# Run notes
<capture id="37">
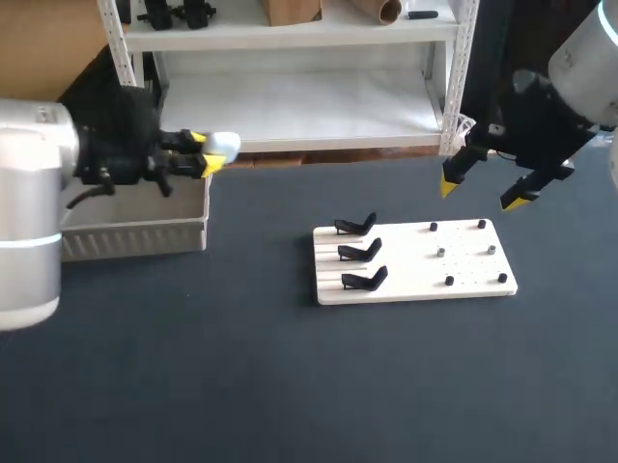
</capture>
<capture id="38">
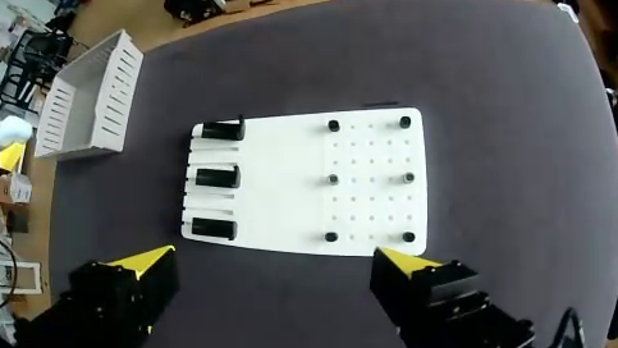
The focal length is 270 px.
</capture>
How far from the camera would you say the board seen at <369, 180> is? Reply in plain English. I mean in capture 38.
About 0.275 m from the camera.
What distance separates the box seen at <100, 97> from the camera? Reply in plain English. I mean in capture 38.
I'd say 0.376 m.
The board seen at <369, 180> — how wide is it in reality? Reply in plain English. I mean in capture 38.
Close to 0.158 m.
